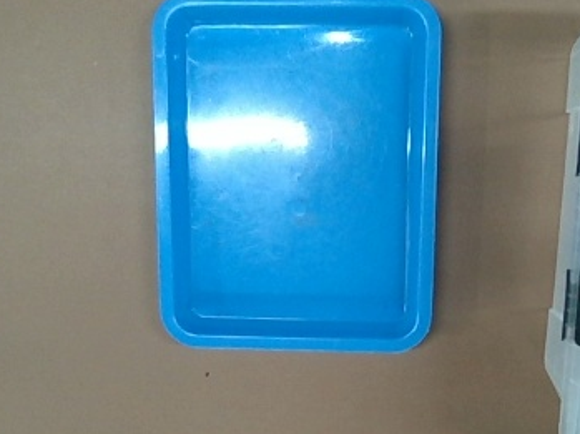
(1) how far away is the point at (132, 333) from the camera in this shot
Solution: Approx. 0.68 meters
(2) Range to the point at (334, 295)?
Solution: Approx. 0.64 meters
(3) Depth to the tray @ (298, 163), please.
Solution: Approx. 0.64 meters
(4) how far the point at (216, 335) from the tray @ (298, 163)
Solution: Approx. 0.19 meters
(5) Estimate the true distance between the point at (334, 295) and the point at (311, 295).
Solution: Approx. 0.02 meters
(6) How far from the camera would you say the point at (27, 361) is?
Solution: Approx. 0.69 meters
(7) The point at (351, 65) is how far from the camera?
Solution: Approx. 0.63 meters
